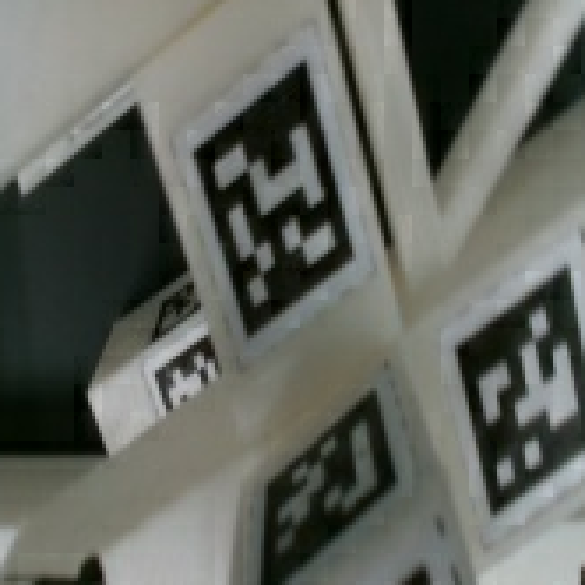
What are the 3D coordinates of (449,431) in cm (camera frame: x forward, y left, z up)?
(9.7, -2.8, -1.4)

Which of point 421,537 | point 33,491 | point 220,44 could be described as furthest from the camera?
point 33,491

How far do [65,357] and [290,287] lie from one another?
0.13 m

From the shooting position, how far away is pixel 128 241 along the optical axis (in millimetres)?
192

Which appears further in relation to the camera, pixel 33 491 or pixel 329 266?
pixel 33 491

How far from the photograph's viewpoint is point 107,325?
0.20 m

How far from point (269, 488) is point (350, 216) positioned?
0.092 ft

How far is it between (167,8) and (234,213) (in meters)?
0.02

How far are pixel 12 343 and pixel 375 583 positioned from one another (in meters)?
0.17

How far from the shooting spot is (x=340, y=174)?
90mm

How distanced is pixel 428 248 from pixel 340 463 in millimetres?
30

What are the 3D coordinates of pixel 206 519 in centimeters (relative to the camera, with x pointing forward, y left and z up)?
(10.0, 1.6, -2.3)

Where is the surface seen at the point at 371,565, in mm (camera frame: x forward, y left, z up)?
(64, -9, -18)

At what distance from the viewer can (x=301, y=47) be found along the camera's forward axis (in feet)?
0.28

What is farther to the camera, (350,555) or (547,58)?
(547,58)

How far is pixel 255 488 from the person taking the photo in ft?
0.30

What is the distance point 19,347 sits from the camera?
0.20m

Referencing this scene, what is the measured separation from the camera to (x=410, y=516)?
2.54 inches

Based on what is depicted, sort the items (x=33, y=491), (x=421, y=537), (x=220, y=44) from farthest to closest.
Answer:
(x=33, y=491)
(x=220, y=44)
(x=421, y=537)

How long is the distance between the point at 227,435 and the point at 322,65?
4.1cm

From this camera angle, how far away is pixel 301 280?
0.305 feet

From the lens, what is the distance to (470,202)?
0.10 m

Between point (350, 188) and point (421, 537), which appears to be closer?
point (421, 537)
